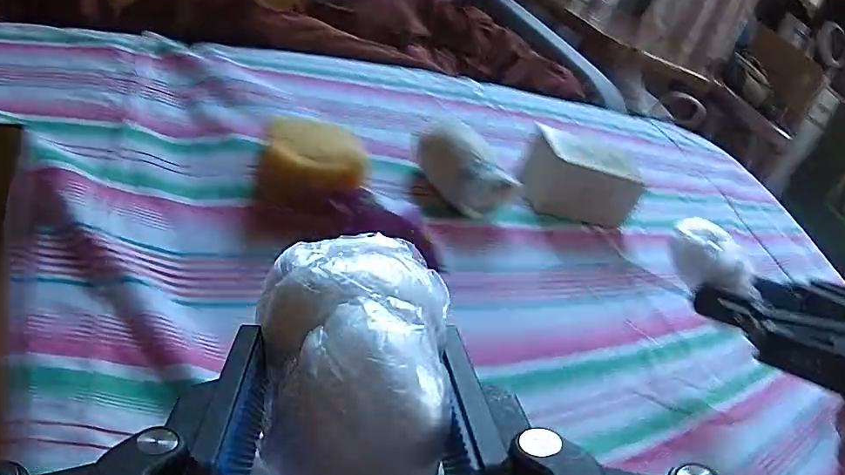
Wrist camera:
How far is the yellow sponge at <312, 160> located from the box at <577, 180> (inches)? 8.4 inches
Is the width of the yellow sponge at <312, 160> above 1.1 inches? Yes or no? yes
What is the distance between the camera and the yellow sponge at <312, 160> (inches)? 11.2 inches
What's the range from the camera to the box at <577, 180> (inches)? 14.8 inches
